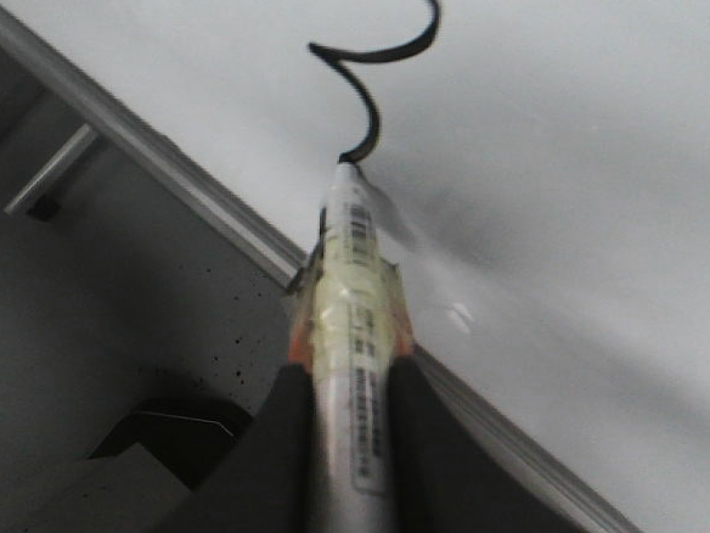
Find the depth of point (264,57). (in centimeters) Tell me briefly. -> Looking through the camera, point (264,57) is about 17.2 cm away.
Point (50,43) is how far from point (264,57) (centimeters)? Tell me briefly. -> The segment joining point (264,57) and point (50,43) has a length of 11.2 cm.
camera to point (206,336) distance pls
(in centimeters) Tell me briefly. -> The camera sees point (206,336) at a depth of 106.2 cm.
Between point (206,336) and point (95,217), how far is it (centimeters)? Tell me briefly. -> Measured point to point, point (95,217) and point (206,336) are 32.0 cm apart.
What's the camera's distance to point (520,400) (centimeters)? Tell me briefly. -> Point (520,400) appears at a camera distance of 18.6 cm.
